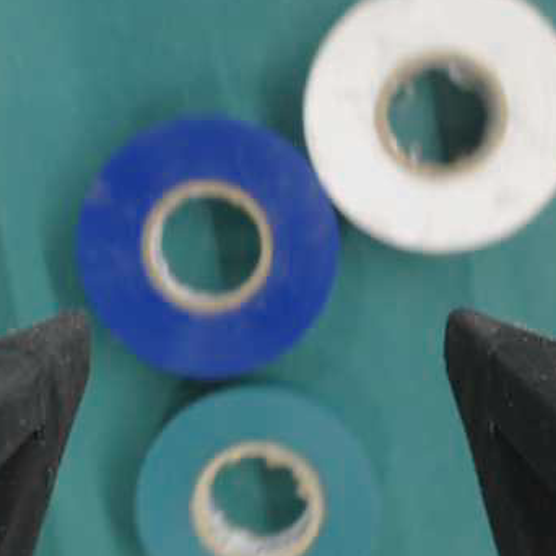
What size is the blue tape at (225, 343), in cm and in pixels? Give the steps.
Physical size ~ 7.3 cm
Edge pixels: (92, 306), (320, 187)
Size in pixels = sqrt((320 - 92)**2 + (306 - 187)**2) = 257 px
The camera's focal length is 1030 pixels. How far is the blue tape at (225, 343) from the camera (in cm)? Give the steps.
Depth = focal length * physical size / size in pixels = 1030 * 7.3 / 257 = 29.3 cm
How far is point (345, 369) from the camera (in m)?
0.314
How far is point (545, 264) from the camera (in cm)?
30.8
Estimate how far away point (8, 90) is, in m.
0.309
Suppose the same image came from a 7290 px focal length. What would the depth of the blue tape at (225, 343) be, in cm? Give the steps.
Depth = focal length * physical size / size in pixels = 7290 * 7.3 / 257 = 207.1 cm
